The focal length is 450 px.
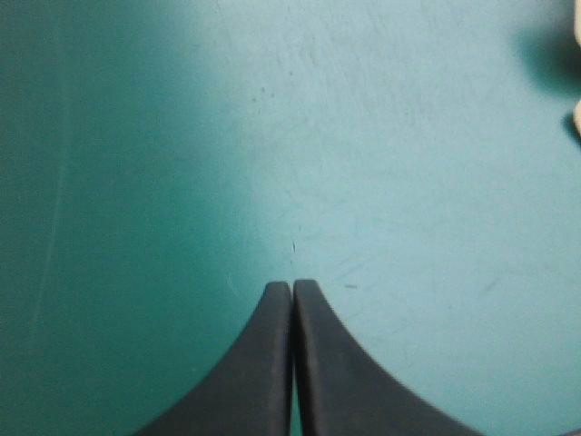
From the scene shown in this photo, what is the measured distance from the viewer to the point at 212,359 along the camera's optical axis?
0.310m

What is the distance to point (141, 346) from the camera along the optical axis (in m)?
0.315

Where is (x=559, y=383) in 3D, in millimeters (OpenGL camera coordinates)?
(180, -124, -298)

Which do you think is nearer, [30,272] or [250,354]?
[250,354]

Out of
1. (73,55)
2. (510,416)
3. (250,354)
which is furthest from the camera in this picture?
(73,55)

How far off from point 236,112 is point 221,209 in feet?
0.289

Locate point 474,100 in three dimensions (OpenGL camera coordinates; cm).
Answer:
(15.7, 8.0, -37.8)

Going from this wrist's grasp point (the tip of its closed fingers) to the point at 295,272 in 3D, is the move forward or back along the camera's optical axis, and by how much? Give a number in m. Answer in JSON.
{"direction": "forward", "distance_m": 0.210}

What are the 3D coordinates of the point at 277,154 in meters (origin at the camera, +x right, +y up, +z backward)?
(-0.008, 0.033, -0.366)

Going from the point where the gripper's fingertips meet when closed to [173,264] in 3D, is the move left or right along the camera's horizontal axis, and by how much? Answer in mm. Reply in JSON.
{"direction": "left", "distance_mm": 86}

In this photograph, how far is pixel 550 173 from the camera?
352 mm

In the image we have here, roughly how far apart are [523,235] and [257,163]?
8.20 inches

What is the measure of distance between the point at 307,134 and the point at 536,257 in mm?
194

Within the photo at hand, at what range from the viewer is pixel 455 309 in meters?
0.317

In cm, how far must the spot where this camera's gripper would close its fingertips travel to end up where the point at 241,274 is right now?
21.6

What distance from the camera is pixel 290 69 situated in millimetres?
397

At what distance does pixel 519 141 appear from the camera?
363 mm

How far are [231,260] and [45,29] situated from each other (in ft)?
0.936

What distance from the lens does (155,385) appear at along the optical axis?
305 mm

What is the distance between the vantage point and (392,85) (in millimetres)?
386

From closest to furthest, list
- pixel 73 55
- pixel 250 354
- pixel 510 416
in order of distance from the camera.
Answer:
1. pixel 250 354
2. pixel 510 416
3. pixel 73 55

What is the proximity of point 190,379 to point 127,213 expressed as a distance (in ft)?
0.436

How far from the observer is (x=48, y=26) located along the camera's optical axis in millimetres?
422

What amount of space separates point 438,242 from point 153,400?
0.749 ft

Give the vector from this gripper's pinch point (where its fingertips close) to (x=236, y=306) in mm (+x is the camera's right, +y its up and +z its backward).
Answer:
(-38, -48, -203)

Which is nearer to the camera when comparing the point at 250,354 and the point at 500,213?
the point at 250,354

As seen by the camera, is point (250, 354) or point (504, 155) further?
point (504, 155)
